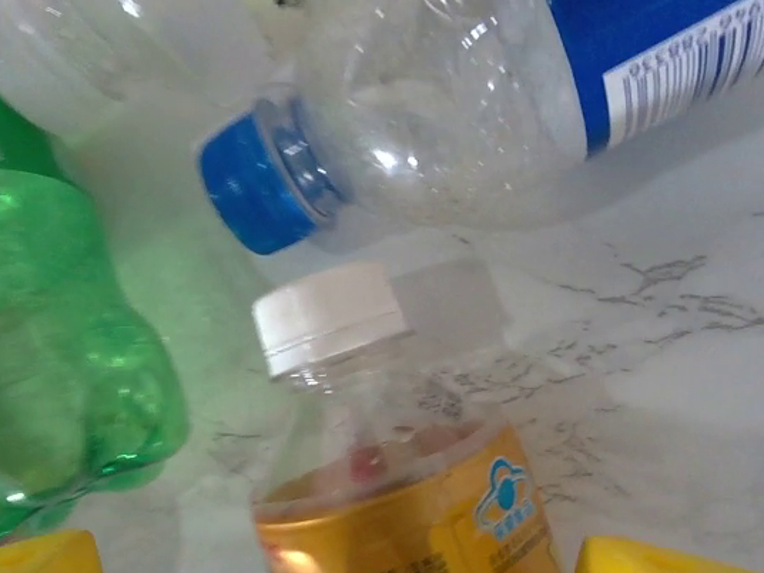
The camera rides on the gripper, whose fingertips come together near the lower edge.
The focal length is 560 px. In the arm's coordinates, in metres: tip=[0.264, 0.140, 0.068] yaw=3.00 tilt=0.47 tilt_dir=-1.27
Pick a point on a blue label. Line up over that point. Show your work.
Blue label: pixel (650, 57)
Going straight down, the gripper lands at: (338, 562)
Error right in the picture ≈ 0.048 m
Error up in the picture ≈ 0.081 m
Picture right, in the arm's axes = (cos(yaw), sin(yaw)) = (cos(3.00), sin(3.00)) = (-0.990, 0.141)
Picture up, in the arm's axes = (-sin(yaw), cos(yaw)) = (-0.141, -0.990)
Move = error right × picture right + error up × picture up = 0.048 × (-0.990, 0.141) + 0.081 × (-0.141, -0.990) = (-0.059, -0.073) m
New position = tip + move = (0.264, 0.140) + (-0.059, -0.073) = (0.205, 0.067) m
Length of the move = √((-0.059)² + (-0.073)²) = 0.094 m
Lined up before the move (within 0.02 m)? 0.094 ≥ 0.02, so no
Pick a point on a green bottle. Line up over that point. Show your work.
Green bottle: pixel (29, 391)
Going straight down, the gripper lands at: (338, 562)
Error right in the picture ≈ -0.064 m
Error up in the picture ≈ 0.027 m
Picture right, in the arm's axes = (cos(yaw), sin(yaw)) = (cos(3.00), sin(3.00)) = (-0.990, 0.141)
Picture up, in the arm's axes = (-sin(yaw), cos(yaw)) = (-0.141, -0.990)
Move = error right × picture right + error up × picture up = -0.064 × (-0.990, 0.141) + 0.027 × (-0.141, -0.990) = (0.060, -0.036) m
New position = tip + move = (0.264, 0.140) + (0.060, -0.036) = (0.324, 0.104) m
Length of the move = √(0.060² + (-0.036)²) = 0.070 m
Lined up before the move (within 0.02 m)? 0.070 ≥ 0.02, so no
